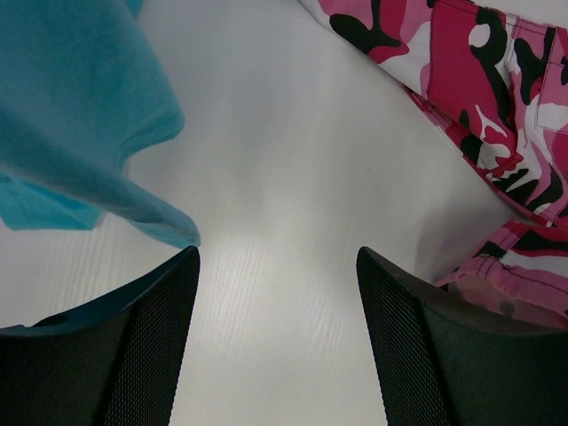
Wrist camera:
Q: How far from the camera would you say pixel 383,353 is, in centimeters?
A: About 11.6 centimeters.
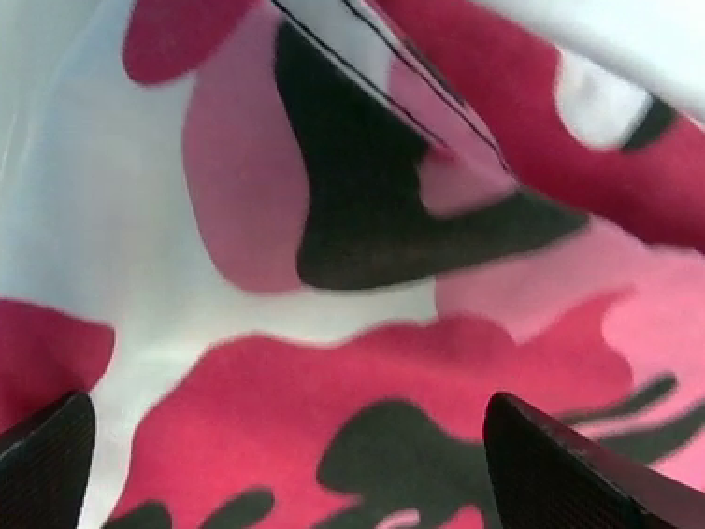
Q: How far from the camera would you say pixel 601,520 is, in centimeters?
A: About 9.6 centimeters.
